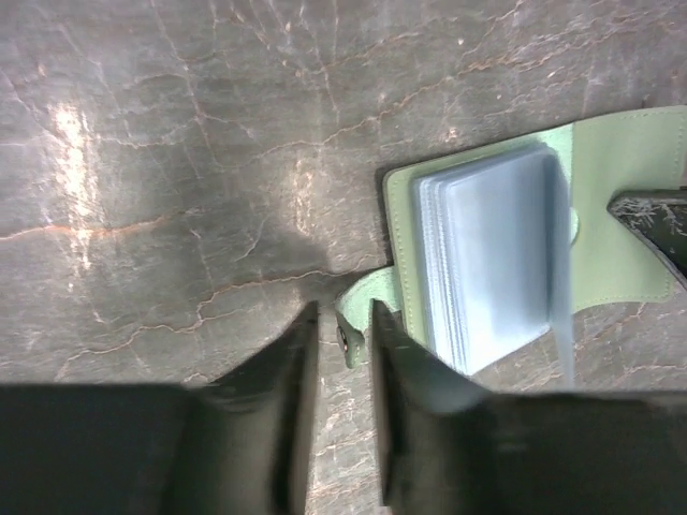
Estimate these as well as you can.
Does point column 485, row 200 or point column 619, row 180 sit farther from the camera?
=> point column 619, row 180
How far off is point column 458, row 106 from point column 311, row 167?
=> 6.7 centimetres
In the actual world, point column 619, row 180 is how far from point column 485, row 200?
=> 9.5 centimetres
